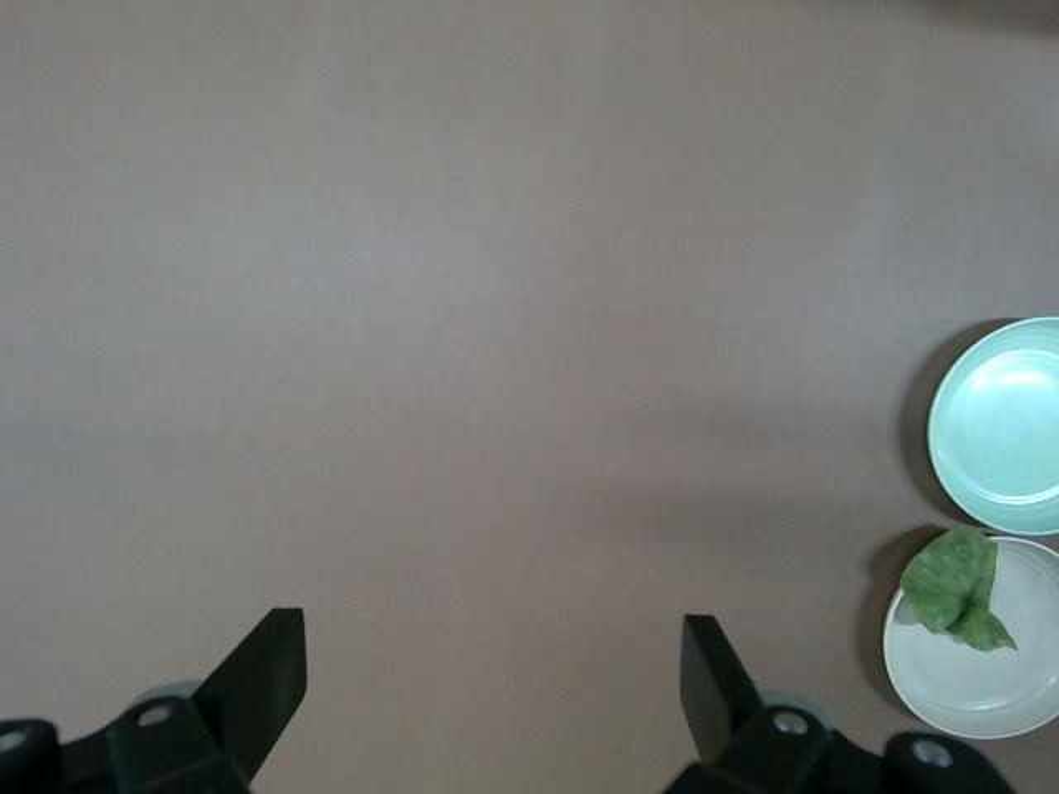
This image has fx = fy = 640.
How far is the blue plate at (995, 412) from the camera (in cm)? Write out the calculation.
True size ≈ 17.7 cm
Edges: (993, 333), (993, 526)
Size in pixels = 526 - 333 = 193 px
Depth = focal length * true size / size in pixels = 640 * 17.7 / 193 = 58.7 cm
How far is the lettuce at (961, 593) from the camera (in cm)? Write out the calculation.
True size ≈ 7.3 cm
Edges: (907, 604), (992, 588)
Size in pixels = sqrt((992 - 907)^2 + (604 - 588)^2) = 86 px
Depth = focal length * true size / size in pixels = 640 * 7.3 / 86 = 54.3 cm
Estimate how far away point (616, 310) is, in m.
0.59
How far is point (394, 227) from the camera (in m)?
0.59
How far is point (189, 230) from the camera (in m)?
0.60
